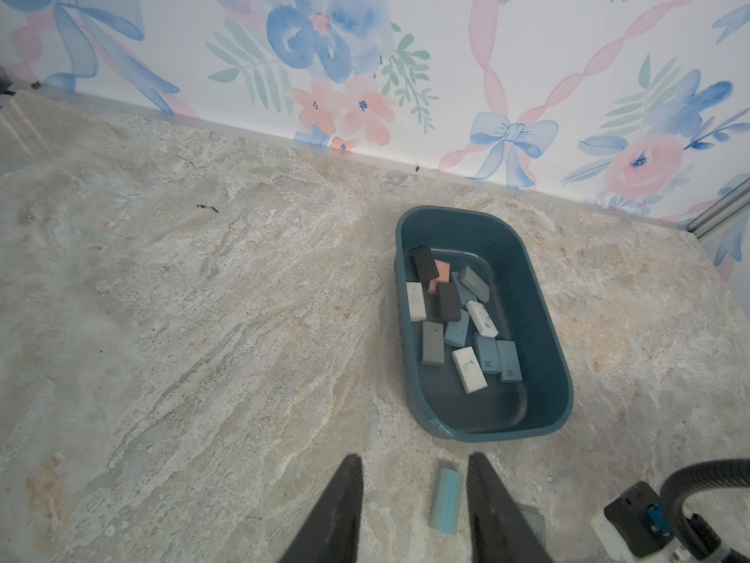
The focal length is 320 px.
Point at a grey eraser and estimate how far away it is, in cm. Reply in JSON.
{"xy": [431, 329], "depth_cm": 35.4}
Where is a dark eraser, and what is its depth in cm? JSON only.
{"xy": [421, 254], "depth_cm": 39.9}
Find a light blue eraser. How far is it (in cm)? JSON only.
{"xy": [446, 503], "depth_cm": 27.2}
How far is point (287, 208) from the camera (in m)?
0.397
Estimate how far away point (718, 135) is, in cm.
53.5
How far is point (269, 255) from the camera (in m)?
0.356
